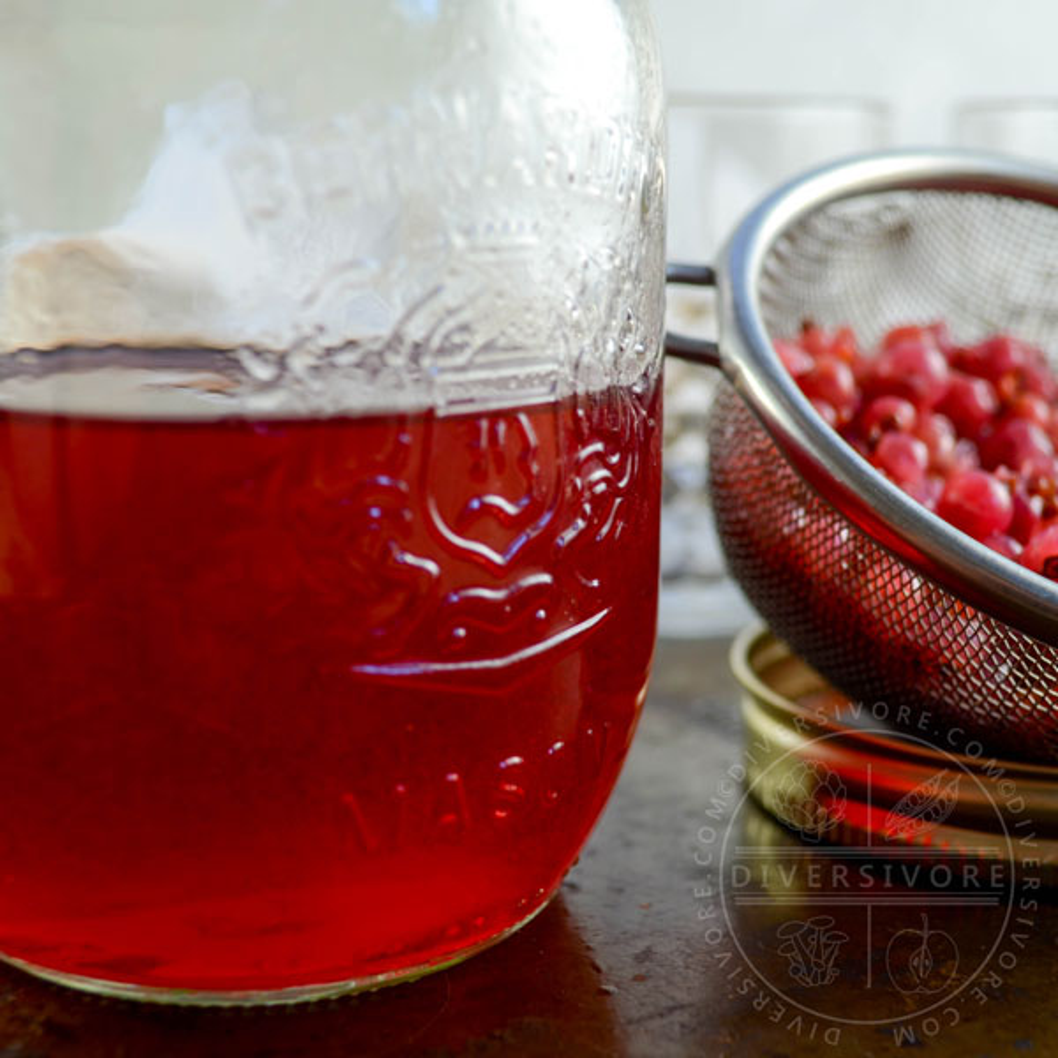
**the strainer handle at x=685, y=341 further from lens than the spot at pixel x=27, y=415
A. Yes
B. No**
A

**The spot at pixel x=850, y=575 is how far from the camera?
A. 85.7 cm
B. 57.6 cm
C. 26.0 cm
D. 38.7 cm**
D

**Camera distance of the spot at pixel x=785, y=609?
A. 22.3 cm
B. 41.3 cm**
B

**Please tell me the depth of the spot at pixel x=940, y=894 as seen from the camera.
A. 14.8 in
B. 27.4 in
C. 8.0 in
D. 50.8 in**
A

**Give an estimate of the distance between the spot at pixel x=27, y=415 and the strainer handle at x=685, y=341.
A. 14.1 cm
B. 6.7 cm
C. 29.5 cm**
A

